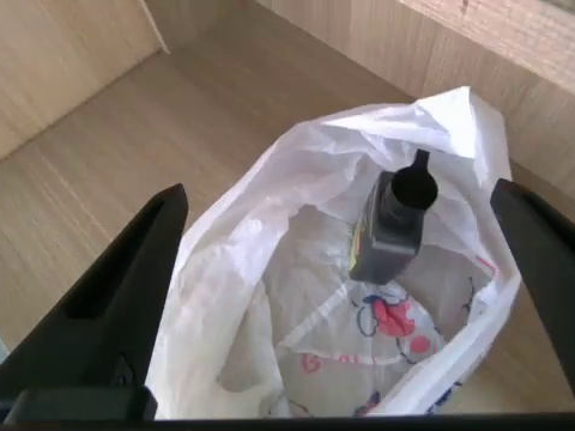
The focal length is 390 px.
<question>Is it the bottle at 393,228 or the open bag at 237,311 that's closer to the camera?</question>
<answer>The bottle.</answer>
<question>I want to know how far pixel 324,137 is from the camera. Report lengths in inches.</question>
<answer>~13 inches.</answer>
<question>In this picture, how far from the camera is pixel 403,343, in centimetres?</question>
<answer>~32 centimetres.</answer>
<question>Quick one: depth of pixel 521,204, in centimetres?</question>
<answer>~10 centimetres.</answer>
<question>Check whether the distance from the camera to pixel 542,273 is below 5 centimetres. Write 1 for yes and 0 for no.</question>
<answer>0</answer>
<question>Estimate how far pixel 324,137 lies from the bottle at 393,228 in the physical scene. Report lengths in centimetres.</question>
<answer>~11 centimetres.</answer>
